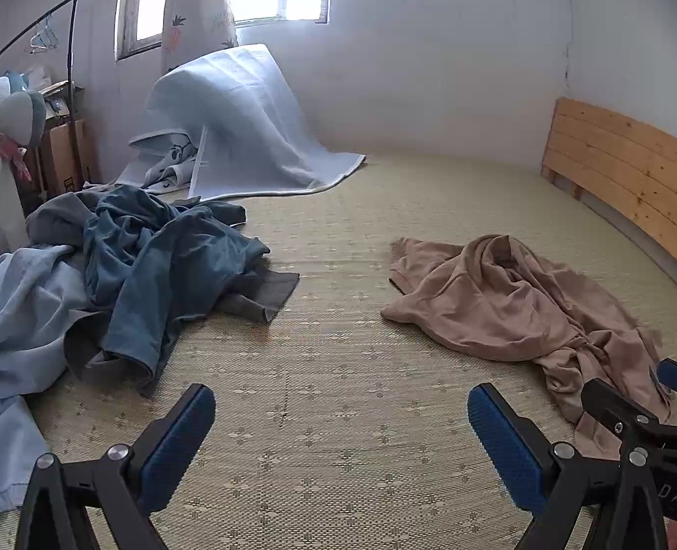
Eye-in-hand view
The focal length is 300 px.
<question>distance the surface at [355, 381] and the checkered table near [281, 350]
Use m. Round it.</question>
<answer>I can't see the checkered table here.</answer>
